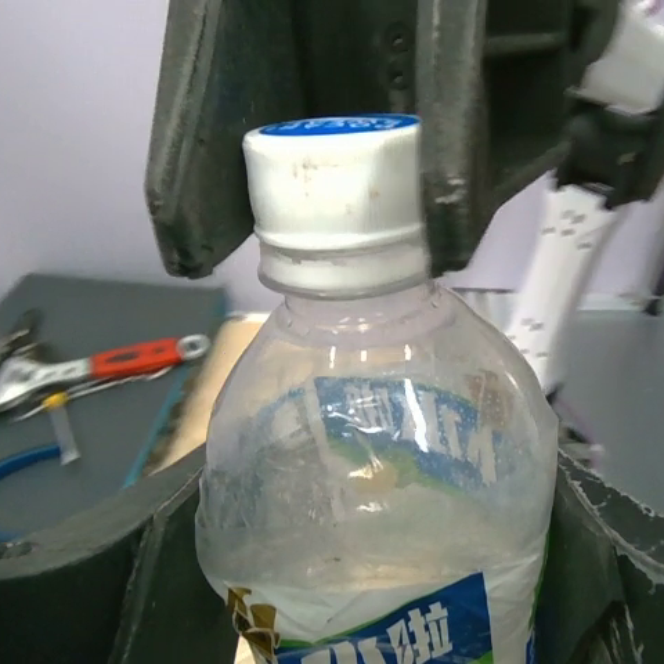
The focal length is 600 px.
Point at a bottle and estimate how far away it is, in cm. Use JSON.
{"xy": [381, 457], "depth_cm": 9.1}
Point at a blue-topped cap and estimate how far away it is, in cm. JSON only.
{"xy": [336, 188], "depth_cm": 8.3}
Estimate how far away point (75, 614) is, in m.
0.062
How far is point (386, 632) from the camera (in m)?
0.093
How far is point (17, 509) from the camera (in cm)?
58.5
